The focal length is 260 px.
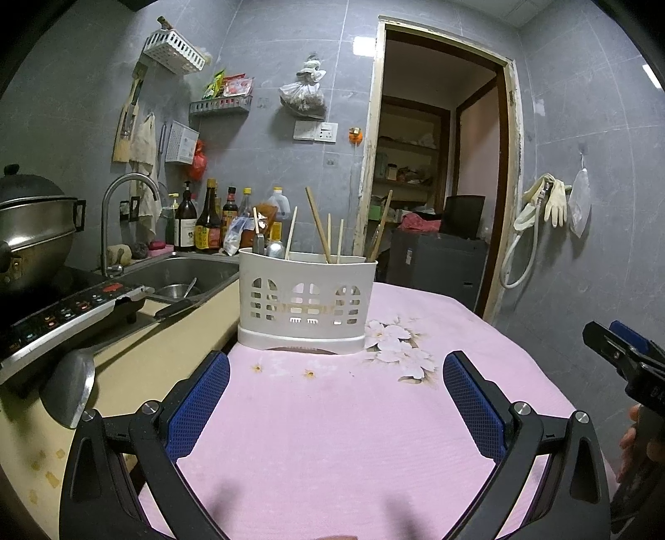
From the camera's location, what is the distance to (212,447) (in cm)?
15.8

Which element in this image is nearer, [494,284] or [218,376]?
[218,376]

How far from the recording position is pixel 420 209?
215.9 cm

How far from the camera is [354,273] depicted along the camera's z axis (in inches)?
12.76

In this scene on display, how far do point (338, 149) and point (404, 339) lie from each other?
0.814m

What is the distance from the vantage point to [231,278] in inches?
23.04

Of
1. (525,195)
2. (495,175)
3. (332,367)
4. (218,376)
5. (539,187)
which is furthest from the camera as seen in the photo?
(495,175)

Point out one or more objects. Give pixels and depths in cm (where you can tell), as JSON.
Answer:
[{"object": "ladle", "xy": [69, 389]}, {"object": "sink", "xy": [183, 274], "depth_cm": 77.2}, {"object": "induction cooker", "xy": [62, 316]}, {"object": "pink flowered tablecloth", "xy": [341, 424], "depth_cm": 21.3}, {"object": "white slotted utensil holder", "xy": [306, 305], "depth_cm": 32.3}]

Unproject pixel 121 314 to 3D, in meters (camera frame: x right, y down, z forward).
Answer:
(-0.301, 0.048, 0.265)

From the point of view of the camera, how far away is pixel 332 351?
1.130 feet

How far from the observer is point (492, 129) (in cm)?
126.9

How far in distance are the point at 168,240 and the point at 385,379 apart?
947 mm

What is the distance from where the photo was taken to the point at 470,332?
44.4 centimetres

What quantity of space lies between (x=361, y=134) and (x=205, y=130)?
0.697 m

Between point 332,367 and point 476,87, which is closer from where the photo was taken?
point 332,367

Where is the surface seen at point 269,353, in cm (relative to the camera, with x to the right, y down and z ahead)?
(-8.8, 9.8, 32.6)

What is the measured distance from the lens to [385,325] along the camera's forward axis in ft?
1.476

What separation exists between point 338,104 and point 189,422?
111.3cm
